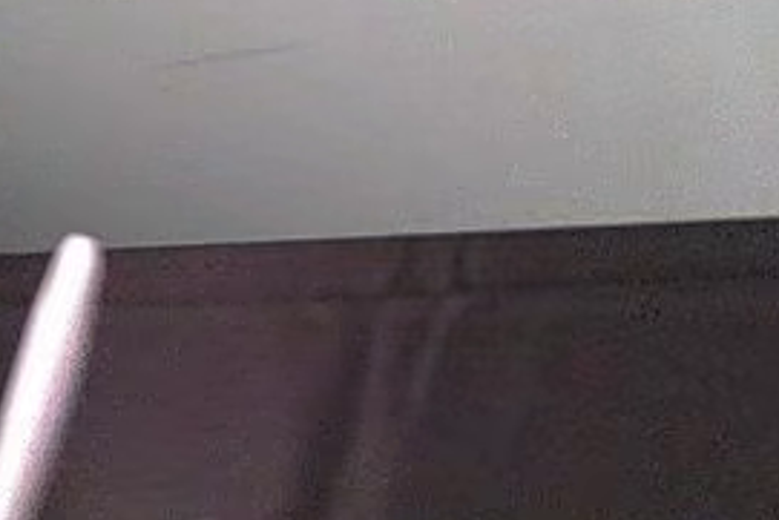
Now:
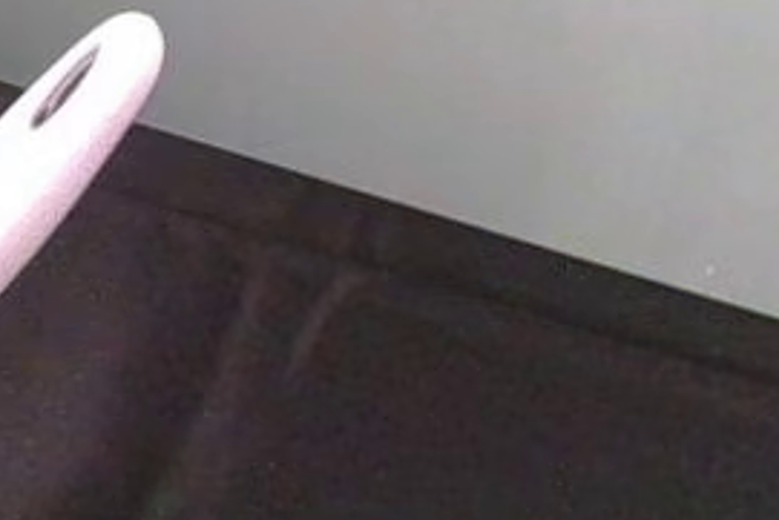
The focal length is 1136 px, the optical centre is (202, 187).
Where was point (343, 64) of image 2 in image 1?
[464, 114]
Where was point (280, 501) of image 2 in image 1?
[430, 491]
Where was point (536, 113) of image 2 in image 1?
[648, 92]
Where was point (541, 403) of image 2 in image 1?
[624, 352]
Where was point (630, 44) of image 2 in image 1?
[703, 3]
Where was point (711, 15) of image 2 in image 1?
out of view
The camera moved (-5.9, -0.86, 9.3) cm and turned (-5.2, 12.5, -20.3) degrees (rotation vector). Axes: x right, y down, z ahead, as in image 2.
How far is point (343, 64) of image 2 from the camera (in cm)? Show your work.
In image 1: (464, 114)
Lens distortion: small
With the camera's turn undone = (464, 114) rotated by (5.2, -12.5, 20.3) degrees = (244, 66)
Disparity in x = 244 - 343 = -99 px
Pixels from centre = 244 - 202 = 42 px
Depth = (focal length * move right - pixels from centre * move ahead) / disparity = (1136 * (-5.9) - 42 * 9.3) / (-99) = (-6702.4 - 390.6) / (-99) = -7093 / (-99) = 71.6 cm
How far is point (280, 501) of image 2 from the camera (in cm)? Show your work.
In image 1: (430, 491)
Lens distortion: small
With the camera's turn undone = (430, 491) rotated by (5.2, -12.5, 20.3) degrees = (84, 397)
Disparity in x = 84 - 280 = -196 px
Pixels from centre = 84 - 202 = -118 px
Depth = (focal length * move right - pixels from centre * move ahead) / disparity = (1136 * (-5.9) - (-118) * 9.3) / (-196) = (-6702.4 - (-1097.4)) / (-196) = -5605 / (-196) = 28.6 cm
